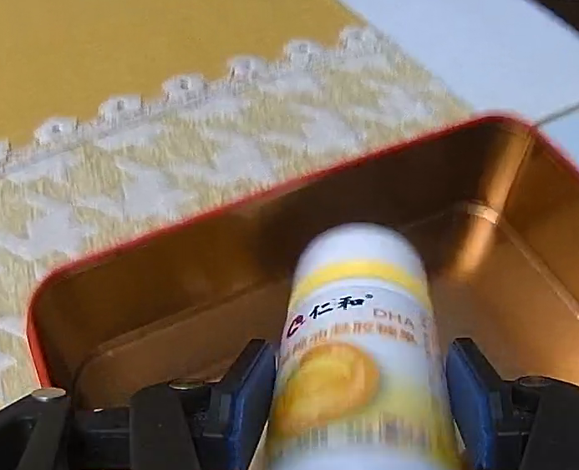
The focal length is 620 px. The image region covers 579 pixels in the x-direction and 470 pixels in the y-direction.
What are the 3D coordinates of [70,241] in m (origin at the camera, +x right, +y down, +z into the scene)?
(-0.092, 0.003, 0.252)

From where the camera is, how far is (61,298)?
0.569ft

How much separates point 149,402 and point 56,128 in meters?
0.226

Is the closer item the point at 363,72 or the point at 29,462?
the point at 29,462

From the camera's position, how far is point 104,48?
13.06 inches

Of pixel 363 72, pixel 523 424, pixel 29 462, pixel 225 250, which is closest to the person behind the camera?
pixel 29 462

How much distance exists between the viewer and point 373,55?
33.4 centimetres

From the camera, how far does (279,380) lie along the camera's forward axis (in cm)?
13.9

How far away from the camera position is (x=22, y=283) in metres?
0.238

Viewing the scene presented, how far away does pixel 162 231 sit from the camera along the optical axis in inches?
7.18

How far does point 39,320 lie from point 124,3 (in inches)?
10.22

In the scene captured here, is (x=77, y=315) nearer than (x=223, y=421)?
No

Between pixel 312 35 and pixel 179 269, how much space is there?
0.198m

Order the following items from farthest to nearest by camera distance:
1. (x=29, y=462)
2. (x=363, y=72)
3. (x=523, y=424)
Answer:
(x=363, y=72) → (x=523, y=424) → (x=29, y=462)

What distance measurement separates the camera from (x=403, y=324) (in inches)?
5.55

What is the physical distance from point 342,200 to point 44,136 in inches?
6.38

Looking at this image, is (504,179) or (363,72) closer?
(504,179)

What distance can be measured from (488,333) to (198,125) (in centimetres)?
16.4

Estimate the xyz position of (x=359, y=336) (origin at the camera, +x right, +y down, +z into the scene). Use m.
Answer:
(0.015, 0.022, 0.135)

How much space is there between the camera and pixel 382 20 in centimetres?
36.3

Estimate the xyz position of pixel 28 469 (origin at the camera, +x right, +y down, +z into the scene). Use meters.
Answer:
(-0.035, 0.031, 0.074)

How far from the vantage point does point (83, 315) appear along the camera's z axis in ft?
0.608

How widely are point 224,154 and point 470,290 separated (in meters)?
0.125
